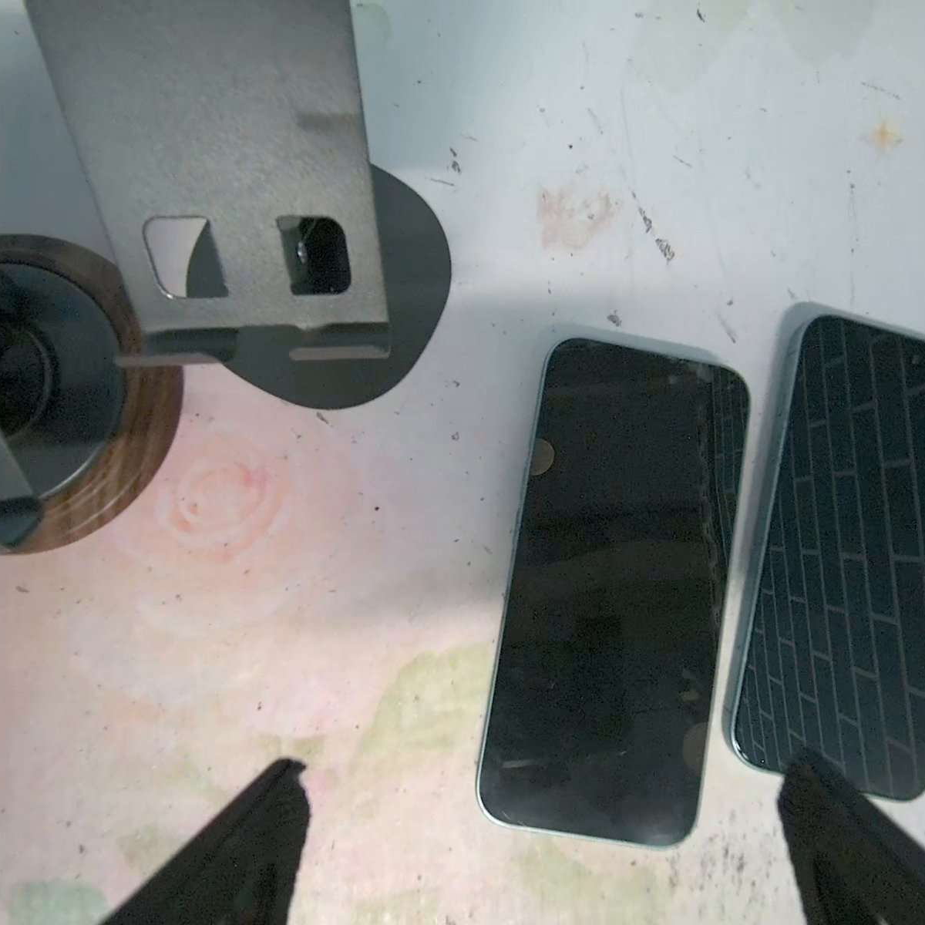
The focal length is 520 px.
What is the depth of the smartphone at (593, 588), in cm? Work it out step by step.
Physical span ~ 6.9 cm
Opposite edges: (511, 576), (722, 609)
Span in the image = sqrt((722 - 511)**2 + (609 - 576)**2) = 214 px
Depth = focal length * physical span / span in the image = 520 * 6.9 / 214 = 16.8 cm
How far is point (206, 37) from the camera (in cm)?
10.1
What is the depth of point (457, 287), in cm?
18.2
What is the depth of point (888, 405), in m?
0.18
